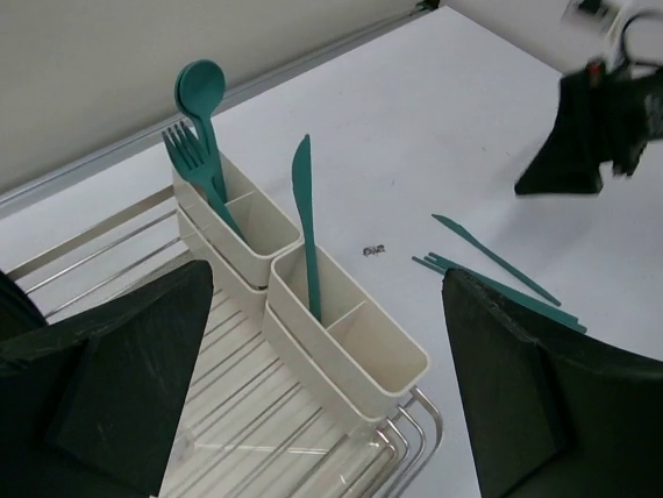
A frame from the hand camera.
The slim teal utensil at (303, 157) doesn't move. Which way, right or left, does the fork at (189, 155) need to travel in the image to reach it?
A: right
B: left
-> A
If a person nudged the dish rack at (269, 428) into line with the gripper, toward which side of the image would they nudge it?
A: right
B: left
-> A
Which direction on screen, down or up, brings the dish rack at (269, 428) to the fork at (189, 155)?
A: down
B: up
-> B
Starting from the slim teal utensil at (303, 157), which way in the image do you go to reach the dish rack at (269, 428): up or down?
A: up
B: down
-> B
